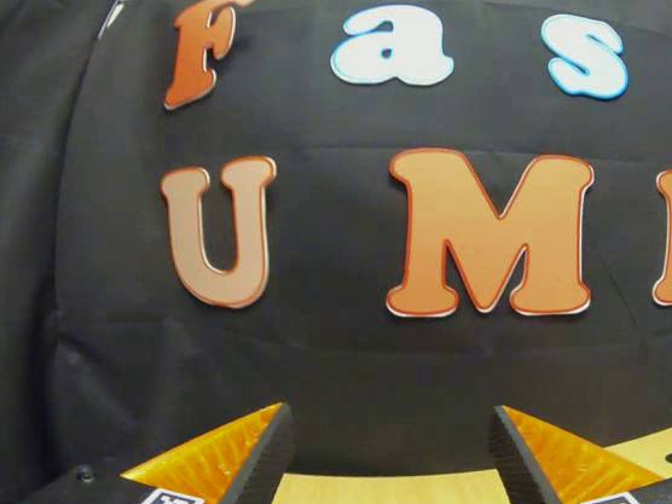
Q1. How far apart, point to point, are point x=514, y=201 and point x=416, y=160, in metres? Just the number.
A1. 0.17

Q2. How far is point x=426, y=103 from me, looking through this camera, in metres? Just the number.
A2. 0.58

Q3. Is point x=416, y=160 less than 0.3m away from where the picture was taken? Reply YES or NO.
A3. NO

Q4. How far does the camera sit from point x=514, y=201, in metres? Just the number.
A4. 0.56

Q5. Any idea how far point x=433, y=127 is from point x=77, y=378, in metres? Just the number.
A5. 0.88

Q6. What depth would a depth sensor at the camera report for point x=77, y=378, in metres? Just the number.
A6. 0.64

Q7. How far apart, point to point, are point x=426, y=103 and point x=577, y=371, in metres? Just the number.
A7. 0.61

